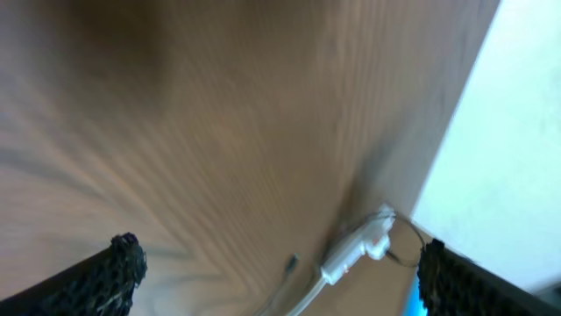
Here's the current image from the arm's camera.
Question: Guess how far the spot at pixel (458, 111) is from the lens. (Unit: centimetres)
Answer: 57.1 cm

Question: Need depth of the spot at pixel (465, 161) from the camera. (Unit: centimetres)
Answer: 64.9 cm

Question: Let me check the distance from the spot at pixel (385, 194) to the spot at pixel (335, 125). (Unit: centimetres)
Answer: 36.1 cm

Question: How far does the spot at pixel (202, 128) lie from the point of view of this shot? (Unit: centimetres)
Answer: 17.9 cm

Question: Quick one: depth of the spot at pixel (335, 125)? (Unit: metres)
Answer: 0.287 m

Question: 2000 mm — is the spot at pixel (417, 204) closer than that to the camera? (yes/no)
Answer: Yes

